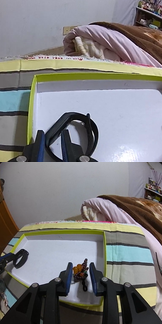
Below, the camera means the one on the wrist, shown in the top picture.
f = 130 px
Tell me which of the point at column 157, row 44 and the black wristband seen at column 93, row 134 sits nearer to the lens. the black wristband seen at column 93, row 134
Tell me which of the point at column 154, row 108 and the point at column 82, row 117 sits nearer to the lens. the point at column 82, row 117
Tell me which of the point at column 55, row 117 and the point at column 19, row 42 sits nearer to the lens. the point at column 55, row 117
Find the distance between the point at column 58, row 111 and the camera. about 17.4 cm
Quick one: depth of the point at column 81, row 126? about 15.9 cm
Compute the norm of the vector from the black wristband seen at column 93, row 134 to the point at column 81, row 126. about 2.0 cm
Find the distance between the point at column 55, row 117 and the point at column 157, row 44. about 66.7 cm
